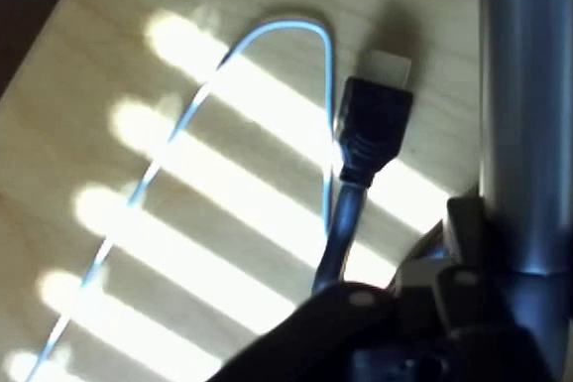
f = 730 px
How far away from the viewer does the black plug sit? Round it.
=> approx. 22 cm
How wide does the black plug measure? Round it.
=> approx. 2 cm
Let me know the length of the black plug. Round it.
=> approx. 4 cm
